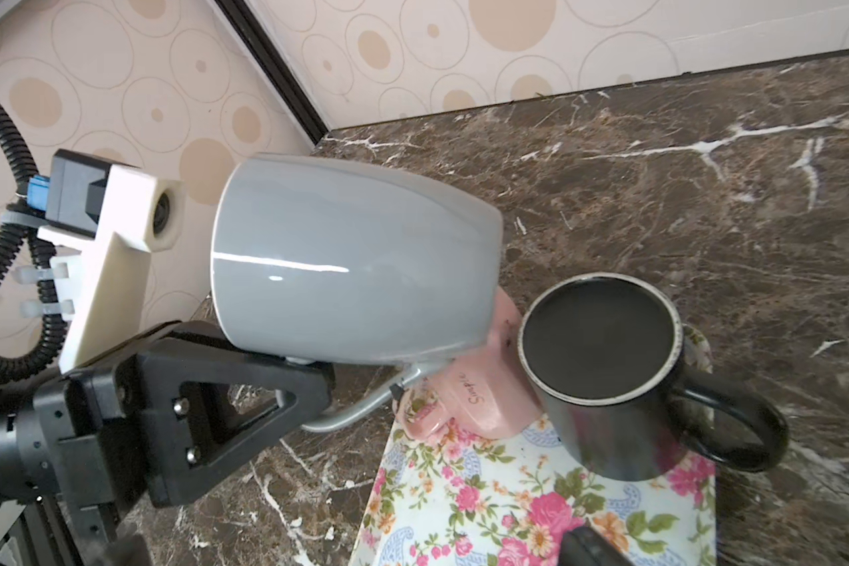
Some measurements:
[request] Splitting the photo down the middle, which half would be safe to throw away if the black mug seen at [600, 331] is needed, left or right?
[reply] Left.
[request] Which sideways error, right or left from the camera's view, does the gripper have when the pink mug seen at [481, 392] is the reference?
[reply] Left.
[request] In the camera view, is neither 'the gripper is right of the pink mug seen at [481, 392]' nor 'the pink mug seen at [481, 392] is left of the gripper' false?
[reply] No.
